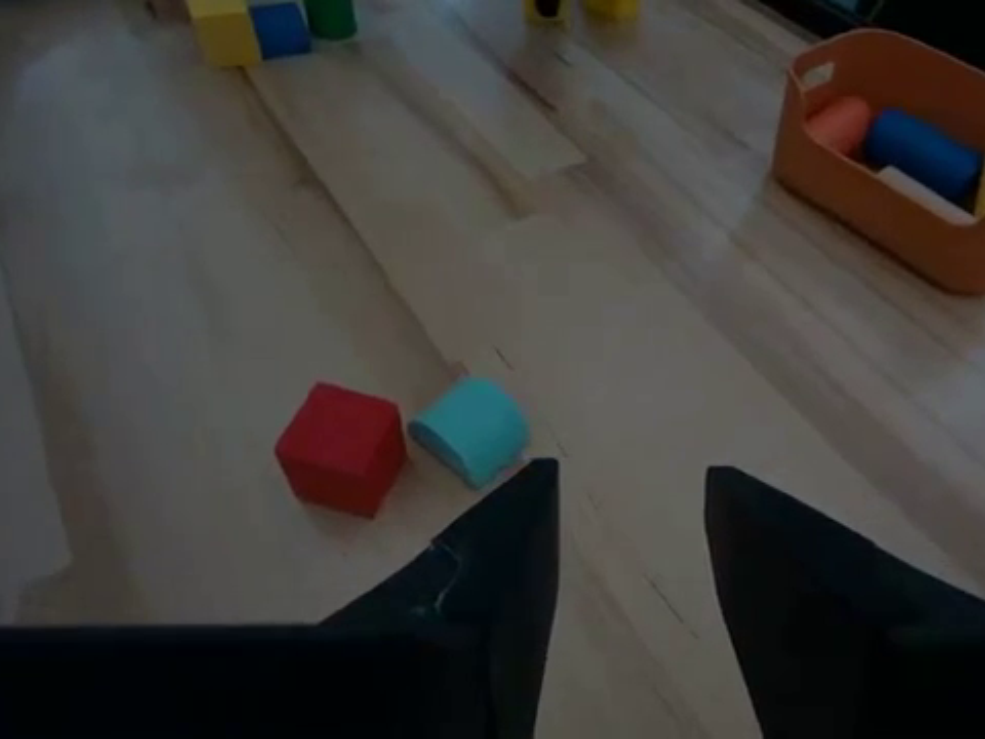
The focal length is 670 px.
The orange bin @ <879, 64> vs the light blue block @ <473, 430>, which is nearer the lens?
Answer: I'd say the light blue block.
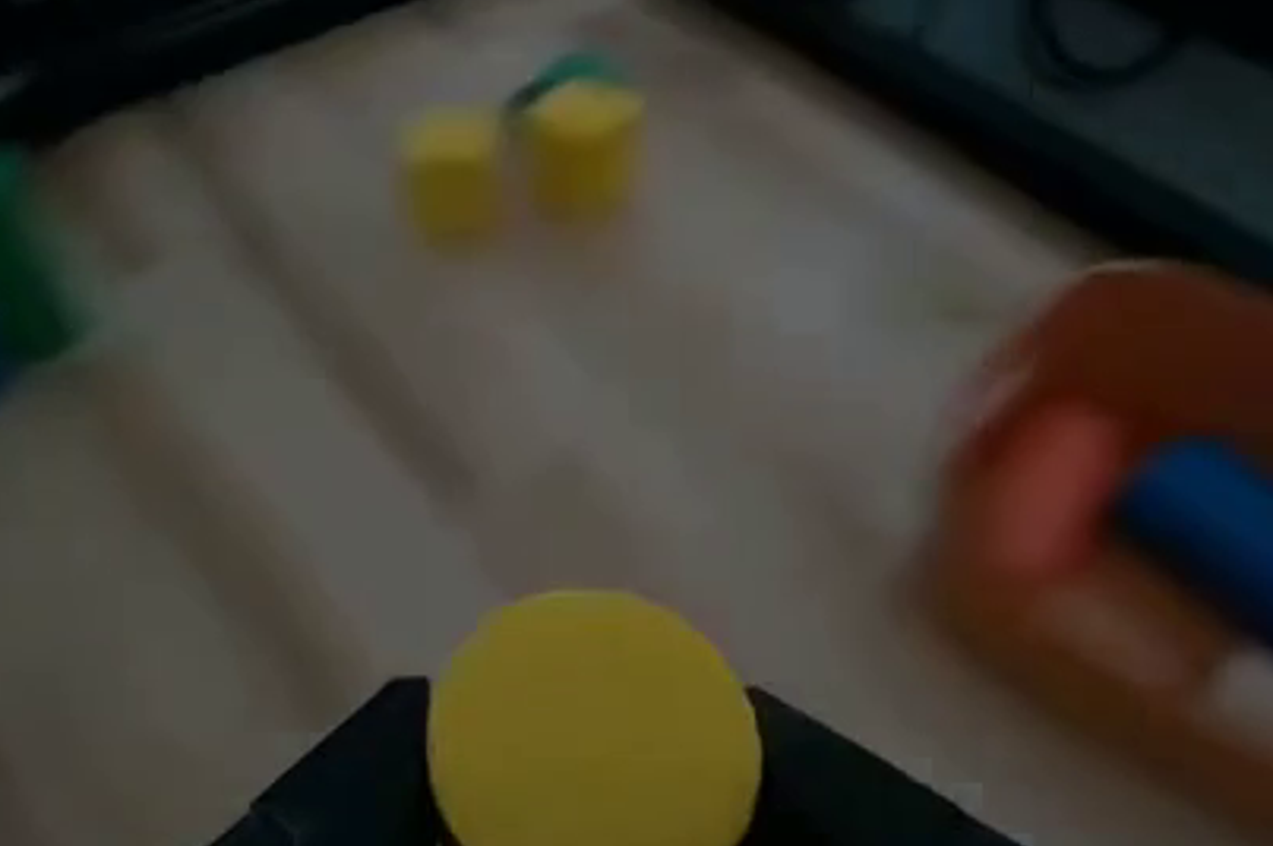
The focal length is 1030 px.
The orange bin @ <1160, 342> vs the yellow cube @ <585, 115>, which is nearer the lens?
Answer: I'd say the orange bin.
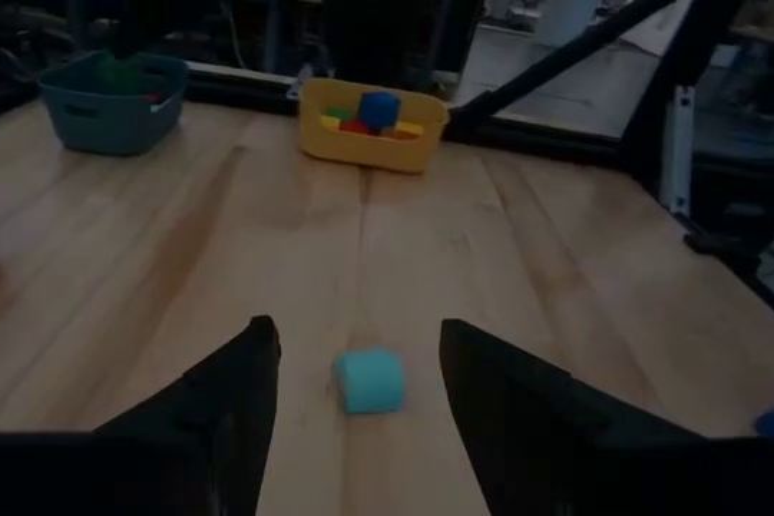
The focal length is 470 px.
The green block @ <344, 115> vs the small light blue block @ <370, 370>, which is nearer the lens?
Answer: I'd say the small light blue block.
